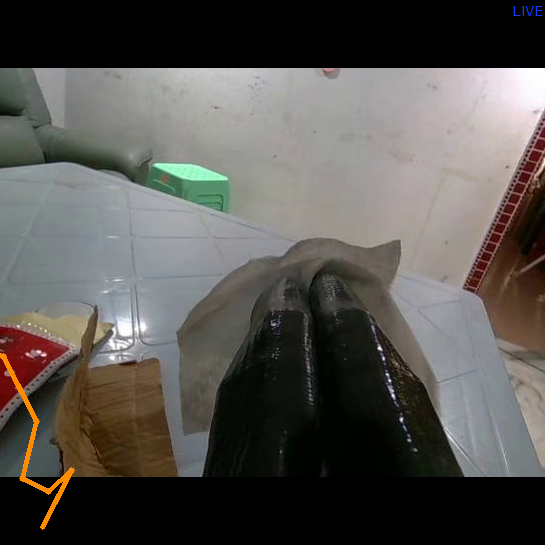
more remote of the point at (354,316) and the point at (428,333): point at (428,333)
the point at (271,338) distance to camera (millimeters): 67
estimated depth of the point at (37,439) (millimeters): 214
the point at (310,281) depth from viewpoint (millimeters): 99
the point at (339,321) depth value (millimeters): 73
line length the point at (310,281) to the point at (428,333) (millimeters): 380
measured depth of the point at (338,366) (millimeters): 65
